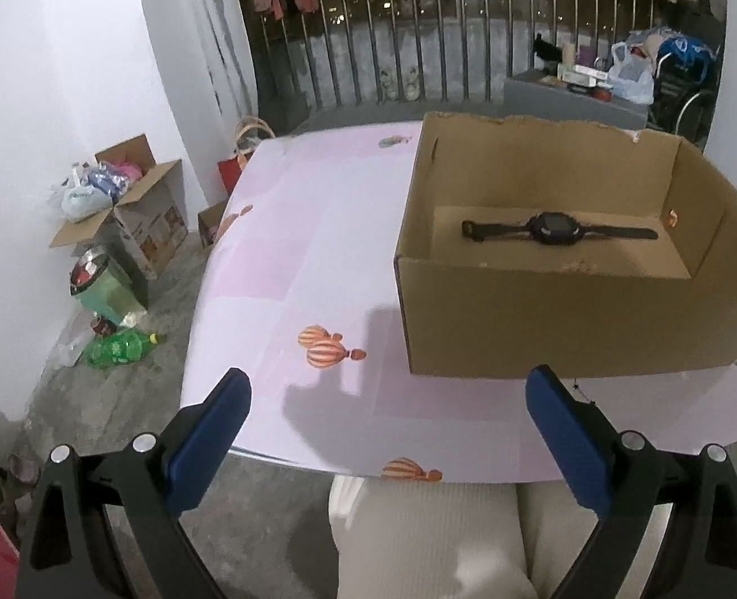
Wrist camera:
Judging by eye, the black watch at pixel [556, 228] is 0.310 m from the camera.
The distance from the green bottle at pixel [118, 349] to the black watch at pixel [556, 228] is 1.134 m.
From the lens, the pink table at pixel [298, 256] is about 0.357 m away.
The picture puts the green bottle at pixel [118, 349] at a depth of 0.857 m.
